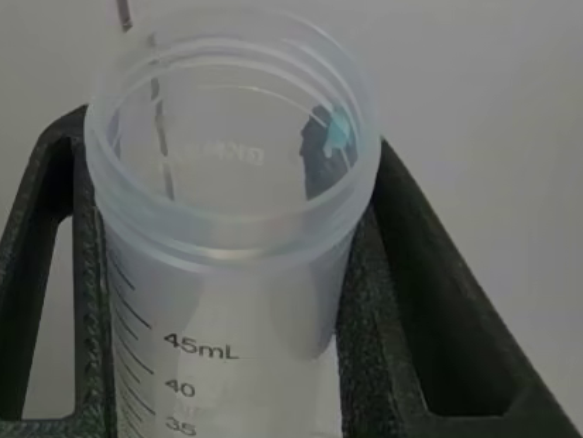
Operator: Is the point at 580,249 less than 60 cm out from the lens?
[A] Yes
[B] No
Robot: A
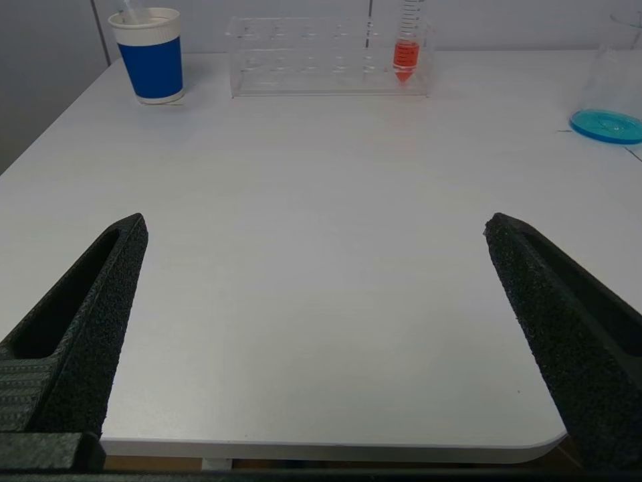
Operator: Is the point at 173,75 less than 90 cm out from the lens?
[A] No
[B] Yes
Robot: B
